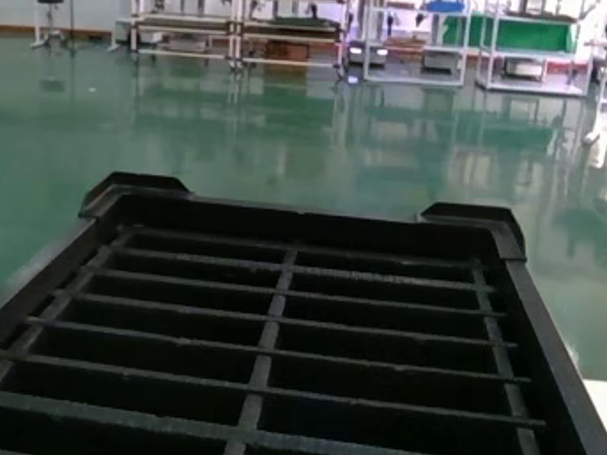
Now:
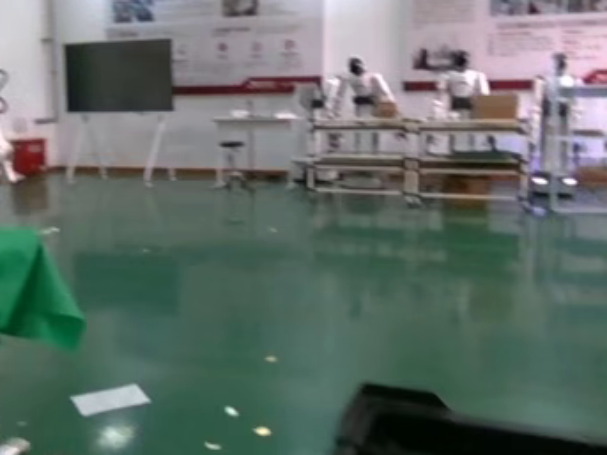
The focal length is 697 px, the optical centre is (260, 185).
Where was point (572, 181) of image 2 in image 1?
[384, 52]
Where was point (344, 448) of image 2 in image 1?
[85, 221]
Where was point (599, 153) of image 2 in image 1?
[410, 26]
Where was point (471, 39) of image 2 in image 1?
out of view
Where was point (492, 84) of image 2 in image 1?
out of view
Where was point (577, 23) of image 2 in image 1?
out of view
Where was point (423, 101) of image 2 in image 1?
out of view
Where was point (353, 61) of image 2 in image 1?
out of view
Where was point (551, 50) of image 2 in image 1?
out of view
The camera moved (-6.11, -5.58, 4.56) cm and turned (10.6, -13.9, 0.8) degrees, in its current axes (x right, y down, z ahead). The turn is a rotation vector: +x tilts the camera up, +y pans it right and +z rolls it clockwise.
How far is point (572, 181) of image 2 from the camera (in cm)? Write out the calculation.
In image 1: (384, 52)
Lens distortion: small
Without the rotation = (384, 52) rotated by (-10.6, 13.9, -0.8) degrees = (565, 175)
Shift in x = 565 − 572 = -7 px, too small to triangulate
Depth ≈ 614.5 cm
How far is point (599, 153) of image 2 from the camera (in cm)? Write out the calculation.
In image 1: (410, 26)
Lens distortion: small
Without the rotation = (410, 26) rotated by (-10.6, 13.9, -0.8) degrees = (593, 147)
Shift in x = 593 − 599 = -6 px, too small to triangulate
Depth ≈ 610.9 cm
